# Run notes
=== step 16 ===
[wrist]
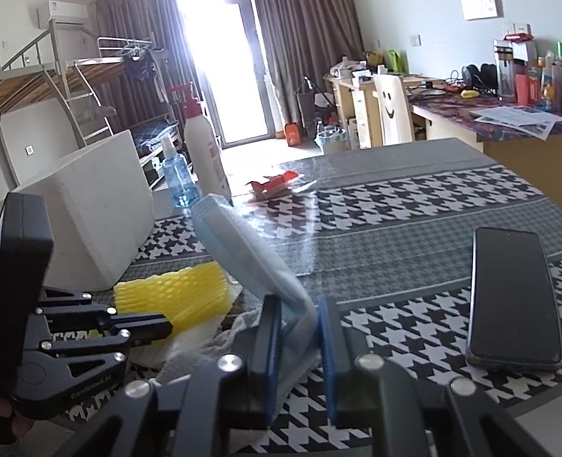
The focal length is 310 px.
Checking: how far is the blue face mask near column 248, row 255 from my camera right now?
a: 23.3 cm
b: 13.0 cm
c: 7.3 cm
b
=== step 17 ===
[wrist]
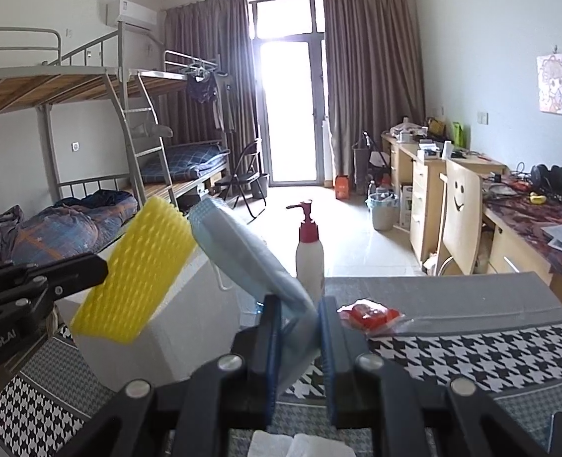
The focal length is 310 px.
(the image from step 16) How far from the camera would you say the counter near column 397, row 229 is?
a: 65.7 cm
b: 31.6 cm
b
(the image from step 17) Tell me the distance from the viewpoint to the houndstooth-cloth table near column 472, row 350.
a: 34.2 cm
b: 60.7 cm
a
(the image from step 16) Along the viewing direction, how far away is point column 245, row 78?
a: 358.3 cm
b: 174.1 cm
a
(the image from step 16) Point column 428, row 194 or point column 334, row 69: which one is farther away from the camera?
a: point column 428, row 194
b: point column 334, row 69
b
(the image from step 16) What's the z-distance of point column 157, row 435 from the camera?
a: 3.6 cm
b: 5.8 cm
b
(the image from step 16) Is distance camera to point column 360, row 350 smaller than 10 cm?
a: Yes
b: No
a
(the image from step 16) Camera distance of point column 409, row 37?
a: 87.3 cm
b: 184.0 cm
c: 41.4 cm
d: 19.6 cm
b
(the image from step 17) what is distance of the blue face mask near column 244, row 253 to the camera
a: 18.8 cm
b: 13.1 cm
b
